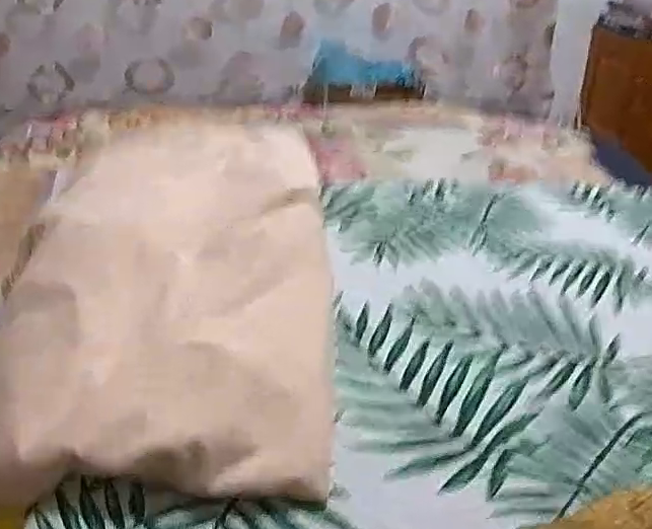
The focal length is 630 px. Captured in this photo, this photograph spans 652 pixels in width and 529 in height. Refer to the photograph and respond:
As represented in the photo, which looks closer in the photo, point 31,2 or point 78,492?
point 78,492

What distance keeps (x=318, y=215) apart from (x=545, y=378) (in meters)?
0.13

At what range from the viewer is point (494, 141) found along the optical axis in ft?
4.41

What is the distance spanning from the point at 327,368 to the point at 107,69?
187.7cm

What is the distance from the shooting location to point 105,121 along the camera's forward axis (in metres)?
1.25

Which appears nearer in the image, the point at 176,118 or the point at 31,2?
the point at 176,118

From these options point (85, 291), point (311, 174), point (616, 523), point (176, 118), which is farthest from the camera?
point (176, 118)

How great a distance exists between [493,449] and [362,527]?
0.06 meters

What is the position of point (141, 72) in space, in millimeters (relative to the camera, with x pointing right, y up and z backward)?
(-570, 634, -1875)

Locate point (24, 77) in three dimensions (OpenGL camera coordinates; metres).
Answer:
(-0.935, 0.647, -1.783)

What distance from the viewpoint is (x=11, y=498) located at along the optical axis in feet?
0.66

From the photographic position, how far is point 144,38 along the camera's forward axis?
1822 mm

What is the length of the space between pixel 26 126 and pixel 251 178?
1.11 m

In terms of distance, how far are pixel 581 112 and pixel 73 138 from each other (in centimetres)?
182.9

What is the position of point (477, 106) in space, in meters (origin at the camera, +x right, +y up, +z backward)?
(0.522, 0.577, -2.139)

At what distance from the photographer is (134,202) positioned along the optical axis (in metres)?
0.30

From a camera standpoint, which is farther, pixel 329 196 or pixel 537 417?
pixel 329 196

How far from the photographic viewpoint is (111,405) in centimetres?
20.5

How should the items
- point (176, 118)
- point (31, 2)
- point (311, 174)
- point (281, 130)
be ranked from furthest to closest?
1. point (31, 2)
2. point (176, 118)
3. point (281, 130)
4. point (311, 174)

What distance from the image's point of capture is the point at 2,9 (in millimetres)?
1654

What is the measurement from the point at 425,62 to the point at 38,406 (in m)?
2.02

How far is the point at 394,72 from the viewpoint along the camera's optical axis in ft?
6.35

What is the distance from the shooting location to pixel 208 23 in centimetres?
185.2
